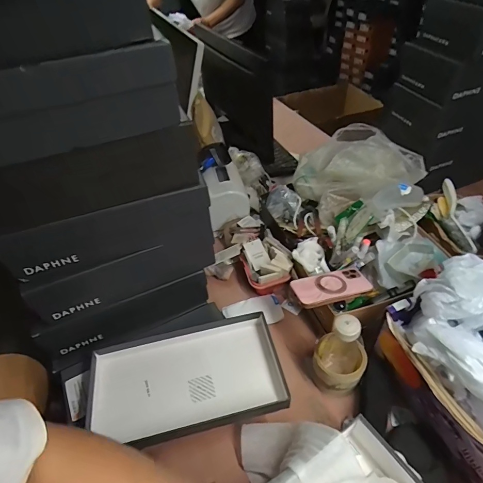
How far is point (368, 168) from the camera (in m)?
0.803
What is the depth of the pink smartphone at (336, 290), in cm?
65.5
